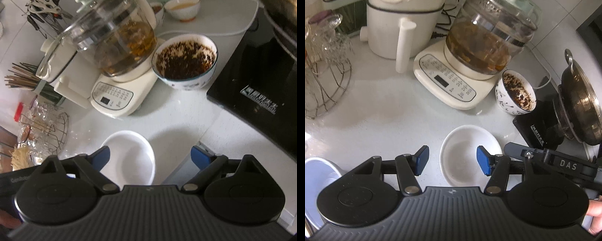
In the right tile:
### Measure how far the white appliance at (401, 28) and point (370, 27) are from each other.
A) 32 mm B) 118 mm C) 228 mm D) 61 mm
B

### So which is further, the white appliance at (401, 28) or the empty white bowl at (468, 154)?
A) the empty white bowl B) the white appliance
A

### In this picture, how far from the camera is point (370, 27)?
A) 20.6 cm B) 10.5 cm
A

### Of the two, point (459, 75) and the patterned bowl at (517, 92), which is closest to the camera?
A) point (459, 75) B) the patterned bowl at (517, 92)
A

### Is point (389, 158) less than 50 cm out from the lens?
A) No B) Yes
B

